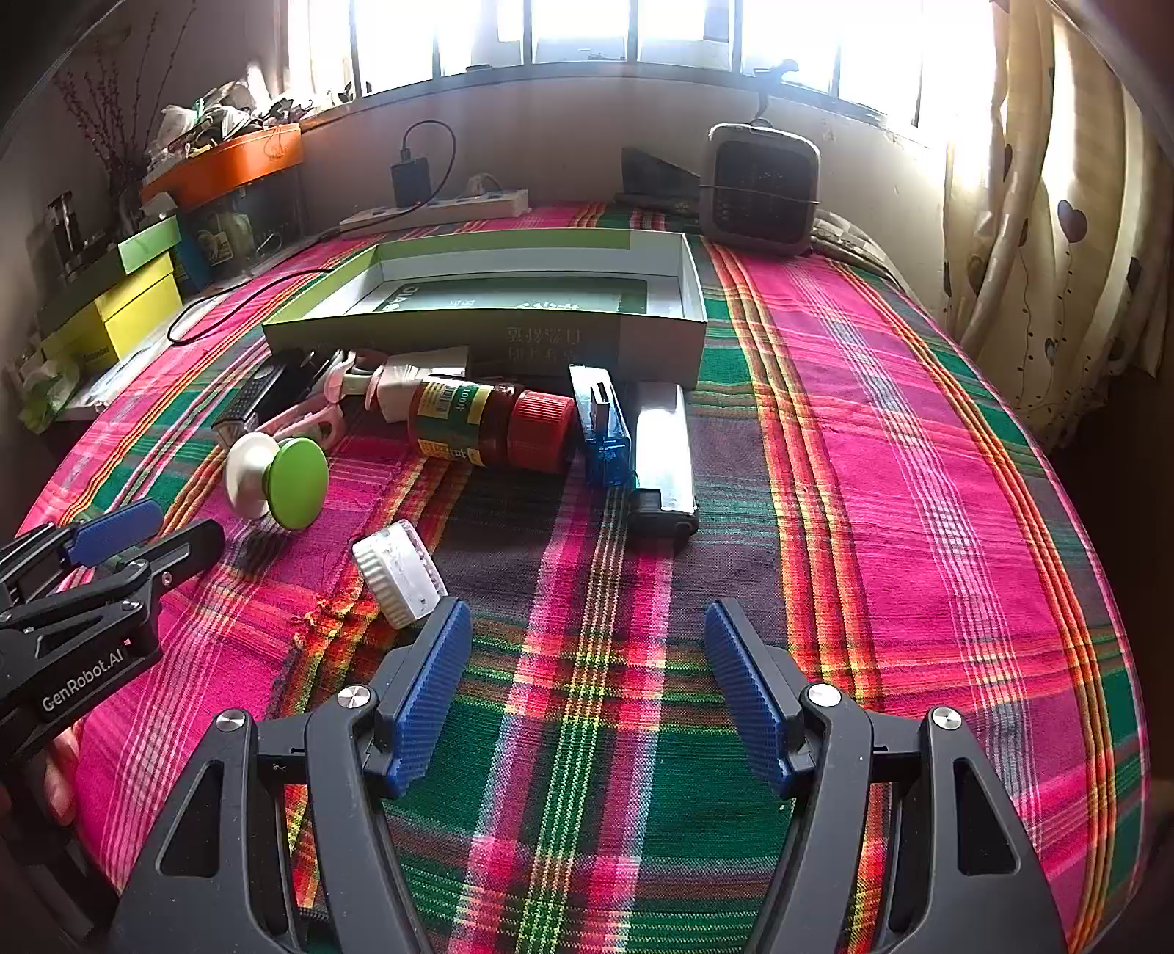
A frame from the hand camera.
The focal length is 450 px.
Input: Express, in the camera's frame, the shift needed to bring the red cap seen at (540, 422) to the location of the box seen at (527, 316): left/right, up/down, forward/back. Report lengths in inches.
Output: 0.4 left, 2.1 up and 1.5 forward
Input: Robot gripper fingers open to 2 inches: is the red cap seen at (540, 422) narrow enough to fit between them? (yes/no)
Output: Yes.
